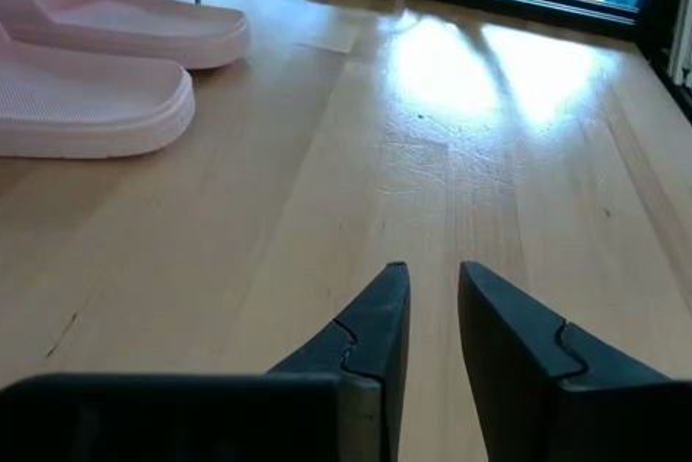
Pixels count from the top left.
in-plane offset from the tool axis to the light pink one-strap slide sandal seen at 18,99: left by 233 millimetres, up by 19 millimetres
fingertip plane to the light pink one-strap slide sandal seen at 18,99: 186 millimetres
